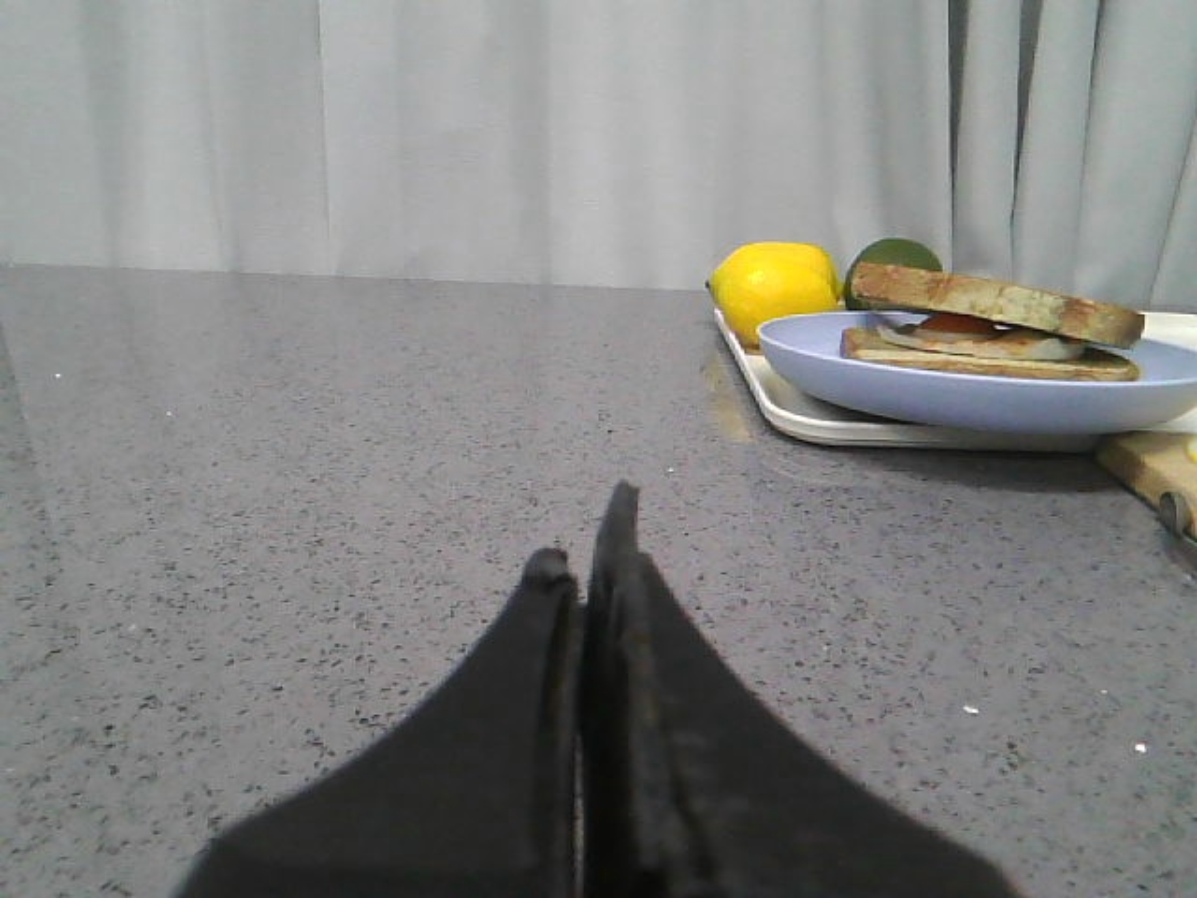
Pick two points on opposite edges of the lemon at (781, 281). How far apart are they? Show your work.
Real size ≈ 8.4 cm
Edges: (723, 310), (829, 258)
Size in pixels = √((829 − 723)² + (310 − 258)²) = 118 px
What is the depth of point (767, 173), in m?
0.754
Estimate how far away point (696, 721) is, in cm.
7.4
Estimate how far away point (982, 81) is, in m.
0.729
